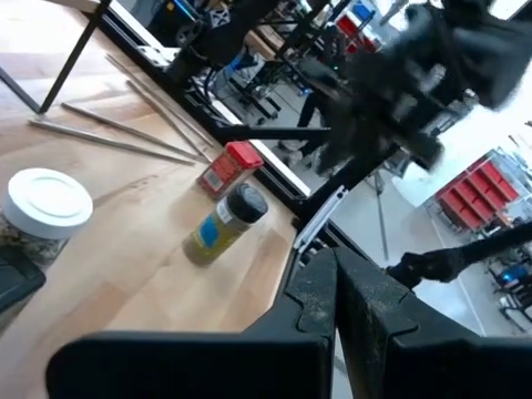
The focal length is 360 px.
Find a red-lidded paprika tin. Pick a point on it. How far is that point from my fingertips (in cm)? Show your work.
Where the fingertips would meet: at (329, 265), depth: about 11.0 cm
Red-lidded paprika tin: at (238, 161), depth: about 51.6 cm
Ahead = object depth - fingertip depth = 51.6 - 11.0 = 40.6 cm
Right of the fingertips: about -9.3 cm
Down from the fingertips: about -7.8 cm
Straight-line distance = sqrt(ahead^2 + right^2 + down^2) = sqrt(40.6^2 + (-9.3)^2 + (-7.8)^2) = 42.4 cm
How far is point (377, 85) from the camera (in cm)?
33.7
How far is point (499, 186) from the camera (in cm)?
450.4
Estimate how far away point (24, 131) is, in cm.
36.9
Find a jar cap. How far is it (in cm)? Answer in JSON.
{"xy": [45, 206], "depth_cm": 20.3}
